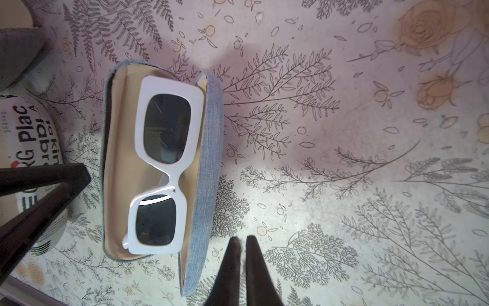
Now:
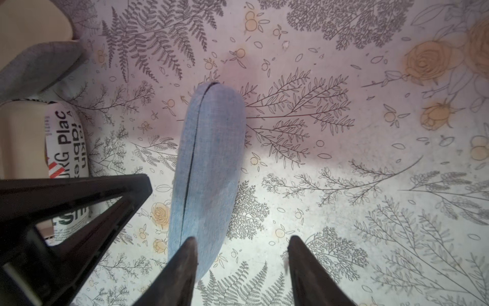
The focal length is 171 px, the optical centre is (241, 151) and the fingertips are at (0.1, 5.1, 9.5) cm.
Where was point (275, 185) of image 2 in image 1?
[254, 179]
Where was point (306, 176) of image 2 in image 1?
[287, 167]
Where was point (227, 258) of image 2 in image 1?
[209, 258]
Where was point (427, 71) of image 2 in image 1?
[425, 37]
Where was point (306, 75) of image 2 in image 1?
[283, 52]
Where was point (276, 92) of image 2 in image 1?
[251, 73]
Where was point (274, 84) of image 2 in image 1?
[249, 64]
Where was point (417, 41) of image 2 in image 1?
[413, 1]
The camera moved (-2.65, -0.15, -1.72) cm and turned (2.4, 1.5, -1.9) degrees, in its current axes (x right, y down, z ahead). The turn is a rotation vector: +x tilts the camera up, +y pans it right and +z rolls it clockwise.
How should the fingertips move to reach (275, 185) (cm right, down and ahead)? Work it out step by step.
Same point in image 1: (254, 179)
Lens distortion: small
With the camera's turn undone = (254, 179) rotated by (-2.4, -1.5, 1.9) degrees = (249, 187)
Shift in x = 249 - 275 = -26 px
Pixels from centre = 249 - 241 = 8 px
Depth = (focal length * move right - pixels from centre * move ahead) / shift = (171 * (-2.65) - 8 * (-1.72)) / (-26) = (-453.15 - (-13.76)) / (-26) = -439.39 / (-26) = 16.9 cm
Right of the camera: about 3.3 cm
Down from the camera: about 3.1 cm
From the fingertips = (right, down, depth) - fingertips = (3.3, 3.1, 16.9) - (0.1, 5.1, 9.5) = (3.2, -2.0, 7.4) cm
Between the fingers? no
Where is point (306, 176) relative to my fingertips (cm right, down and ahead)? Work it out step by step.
Same point in image 1: (287, 167)
Lens distortion: small
With the camera's turn undone = (287, 167) rotated by (-2.4, -1.5, 1.9) degrees = (282, 176)
Shift in x = 282 - 306 = -24 px
Pixels from centre = 282 - 241 = 41 px
Depth = (focal length * move right - pixels from centre * move ahead) / shift = (171 * (-2.65) - 41 * (-1.72)) / (-24) = (-453.15 - (-70.52)) / (-24) = -382.63 / (-24) = 15.9 cm
Right of the camera: about 6.0 cm
Down from the camera: about 2.1 cm
From the fingertips = (right, down, depth) - fingertips = (6.0, 2.1, 15.9) - (0.1, 5.1, 9.5) = (5.9, -3.0, 6.4) cm
Between the fingers? no
